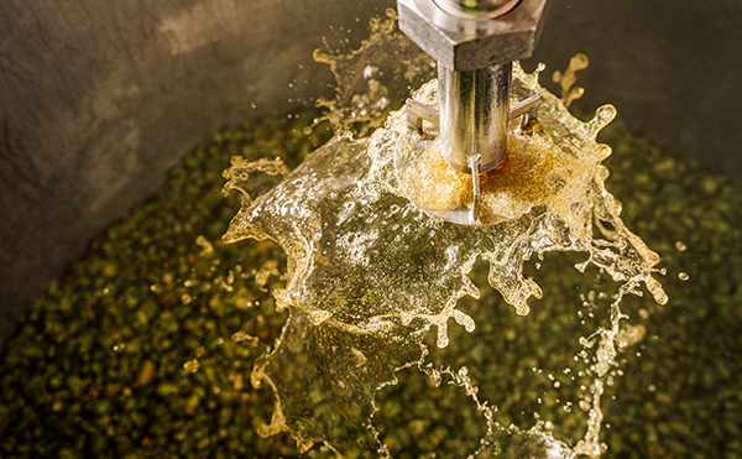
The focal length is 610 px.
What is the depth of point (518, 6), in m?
0.22
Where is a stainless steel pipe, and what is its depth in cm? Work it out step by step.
Location: (474, 115)
Edge pixels: (470, 172), (476, 69)
Size in the image = √((476 − 470)² + (172 − 69)²) = 103 px
Physical size ≈ 4.6 cm
Distance from the camera = focal length × physical size ÷ size in the image = 610 × 4.6 ÷ 103 = 27.2 cm
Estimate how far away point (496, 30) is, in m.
0.22
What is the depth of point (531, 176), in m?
0.36
